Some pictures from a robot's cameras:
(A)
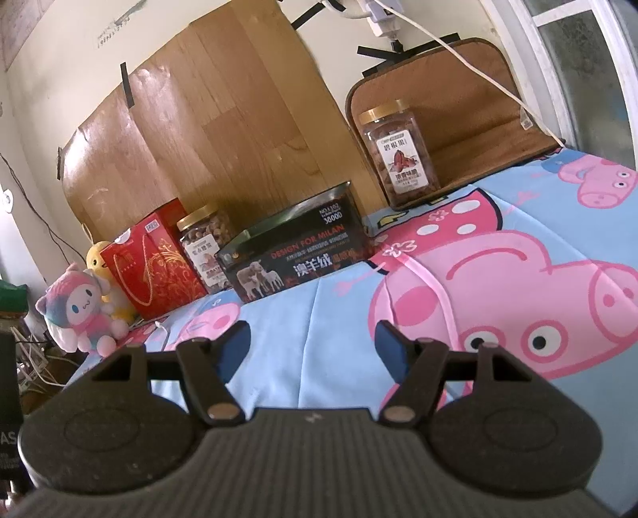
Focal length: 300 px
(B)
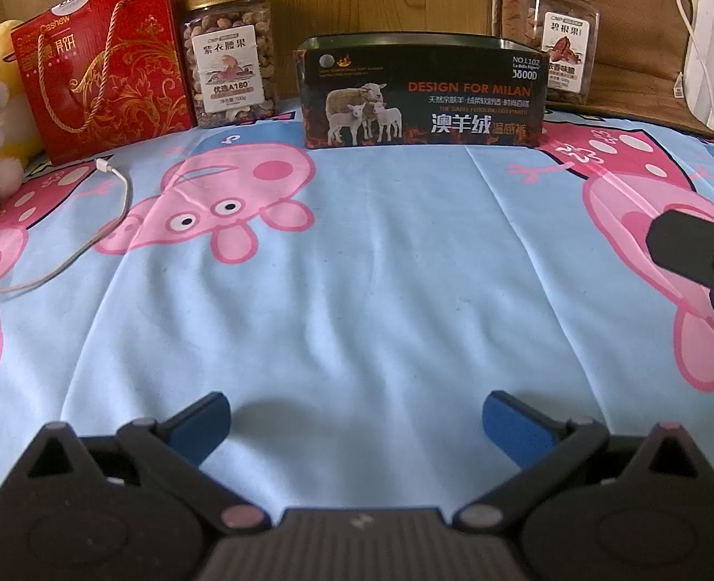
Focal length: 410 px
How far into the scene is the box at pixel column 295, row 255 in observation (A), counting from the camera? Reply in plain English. The photo places the box at pixel column 295, row 255 in observation (A) at a depth of 362 millimetres.
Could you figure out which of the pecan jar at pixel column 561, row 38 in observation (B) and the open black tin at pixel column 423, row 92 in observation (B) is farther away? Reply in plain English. Between the pecan jar at pixel column 561, row 38 in observation (B) and the open black tin at pixel column 423, row 92 in observation (B), the more distant from the lens is the pecan jar.
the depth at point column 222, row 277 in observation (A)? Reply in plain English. The estimated depth of point column 222, row 277 in observation (A) from the camera is 511 millimetres.
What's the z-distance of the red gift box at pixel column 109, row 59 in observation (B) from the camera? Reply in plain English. The red gift box at pixel column 109, row 59 in observation (B) appears at a camera distance of 306 millimetres.
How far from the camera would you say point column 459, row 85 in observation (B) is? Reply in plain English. Relative to the camera, point column 459, row 85 in observation (B) sits at a depth of 266 millimetres.
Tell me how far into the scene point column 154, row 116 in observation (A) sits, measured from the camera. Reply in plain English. The estimated depth of point column 154, row 116 in observation (A) from the camera is 533 millimetres.
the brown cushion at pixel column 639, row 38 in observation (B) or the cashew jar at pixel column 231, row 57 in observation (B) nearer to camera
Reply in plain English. Of the brown cushion at pixel column 639, row 38 in observation (B) and the cashew jar at pixel column 231, row 57 in observation (B), the one in front from the camera's view is the cashew jar.
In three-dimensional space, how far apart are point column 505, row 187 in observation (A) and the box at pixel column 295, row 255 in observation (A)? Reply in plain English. The Euclidean distance from point column 505, row 187 in observation (A) to the box at pixel column 295, row 255 in observation (A) measures 291 millimetres.
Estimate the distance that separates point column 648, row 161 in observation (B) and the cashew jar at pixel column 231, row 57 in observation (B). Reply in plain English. The direct distance between point column 648, row 161 in observation (B) and the cashew jar at pixel column 231, row 57 in observation (B) works out to 407 millimetres.
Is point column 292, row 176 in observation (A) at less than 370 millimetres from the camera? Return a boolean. false
